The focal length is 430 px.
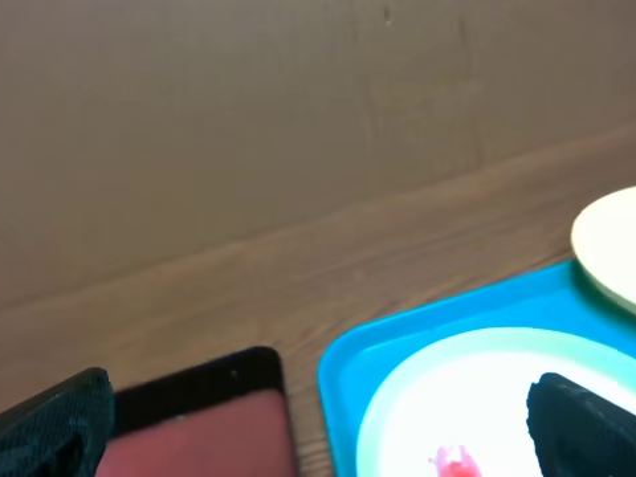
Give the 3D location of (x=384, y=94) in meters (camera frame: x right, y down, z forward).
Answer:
(0.092, -0.198, 0.590)

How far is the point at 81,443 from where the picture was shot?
8.3 cm

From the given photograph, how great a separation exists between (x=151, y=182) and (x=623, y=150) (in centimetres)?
64.2

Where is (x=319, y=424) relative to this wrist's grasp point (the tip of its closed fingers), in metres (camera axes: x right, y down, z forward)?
(0.001, 0.100, 0.213)

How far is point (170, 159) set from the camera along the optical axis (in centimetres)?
58.4

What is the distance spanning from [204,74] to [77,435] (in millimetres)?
536

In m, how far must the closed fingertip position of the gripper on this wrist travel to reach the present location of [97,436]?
0.047

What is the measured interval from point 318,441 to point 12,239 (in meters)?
0.541

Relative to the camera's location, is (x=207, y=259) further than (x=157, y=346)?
Yes

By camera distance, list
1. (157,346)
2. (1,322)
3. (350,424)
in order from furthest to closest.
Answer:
1. (1,322)
2. (157,346)
3. (350,424)

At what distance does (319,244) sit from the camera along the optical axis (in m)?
0.554

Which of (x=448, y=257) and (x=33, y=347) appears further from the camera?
(x=33, y=347)

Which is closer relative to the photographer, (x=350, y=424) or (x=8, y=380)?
(x=350, y=424)

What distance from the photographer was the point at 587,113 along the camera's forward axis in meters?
0.646

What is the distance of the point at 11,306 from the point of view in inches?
24.79

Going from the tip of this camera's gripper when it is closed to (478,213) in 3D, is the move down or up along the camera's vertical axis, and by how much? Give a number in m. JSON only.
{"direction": "up", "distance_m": 0.064}

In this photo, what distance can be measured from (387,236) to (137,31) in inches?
15.42

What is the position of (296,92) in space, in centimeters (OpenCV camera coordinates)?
(-2.9, -19.4, 57.2)

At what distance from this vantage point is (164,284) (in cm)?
57.1

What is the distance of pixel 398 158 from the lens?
0.630m

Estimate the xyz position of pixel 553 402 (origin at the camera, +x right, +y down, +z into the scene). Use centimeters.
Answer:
(4.8, 3.3, 8.7)

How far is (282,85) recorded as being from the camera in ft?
1.859

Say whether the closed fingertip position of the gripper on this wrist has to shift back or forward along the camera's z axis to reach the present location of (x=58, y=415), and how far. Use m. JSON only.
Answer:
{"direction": "back", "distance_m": 0.019}

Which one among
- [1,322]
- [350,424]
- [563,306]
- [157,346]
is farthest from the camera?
[1,322]

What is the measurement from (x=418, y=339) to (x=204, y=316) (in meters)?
0.242

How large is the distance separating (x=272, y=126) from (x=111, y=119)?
0.205m

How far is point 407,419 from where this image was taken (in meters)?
0.284
